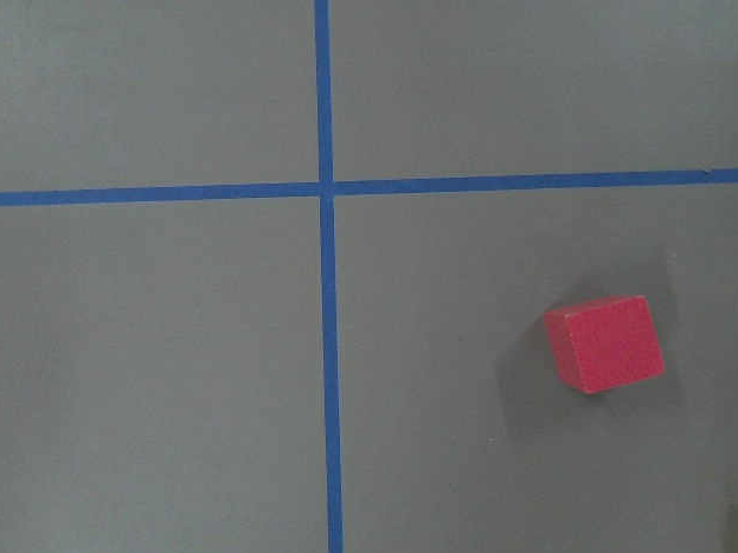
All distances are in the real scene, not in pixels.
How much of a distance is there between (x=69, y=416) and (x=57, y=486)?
0.164ft

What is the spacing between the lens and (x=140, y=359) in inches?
15.39

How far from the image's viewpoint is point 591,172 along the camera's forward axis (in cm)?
38.7

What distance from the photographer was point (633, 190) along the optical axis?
0.39 meters

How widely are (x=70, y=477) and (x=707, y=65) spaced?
0.54 meters

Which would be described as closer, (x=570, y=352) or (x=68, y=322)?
(x=570, y=352)

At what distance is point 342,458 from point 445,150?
22.9 cm

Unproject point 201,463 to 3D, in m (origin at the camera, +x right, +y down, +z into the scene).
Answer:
(-0.117, 0.132, 0.387)

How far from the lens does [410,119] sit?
392mm

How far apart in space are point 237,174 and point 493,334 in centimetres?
21.4

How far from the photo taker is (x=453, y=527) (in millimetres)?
382

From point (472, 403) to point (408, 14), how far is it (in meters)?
0.28

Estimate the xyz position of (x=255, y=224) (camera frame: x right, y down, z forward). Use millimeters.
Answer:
(-81, -37, 392)

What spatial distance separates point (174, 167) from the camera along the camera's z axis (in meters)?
0.40

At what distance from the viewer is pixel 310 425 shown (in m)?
0.39

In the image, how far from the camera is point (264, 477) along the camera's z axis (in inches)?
15.20

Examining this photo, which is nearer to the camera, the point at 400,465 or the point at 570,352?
the point at 570,352

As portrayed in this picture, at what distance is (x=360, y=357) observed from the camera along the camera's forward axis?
15.25 inches

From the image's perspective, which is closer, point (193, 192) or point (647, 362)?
point (647, 362)

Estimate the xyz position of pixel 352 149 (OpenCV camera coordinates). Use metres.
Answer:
(-0.012, -0.090, 0.392)

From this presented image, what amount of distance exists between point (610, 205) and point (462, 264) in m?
0.11
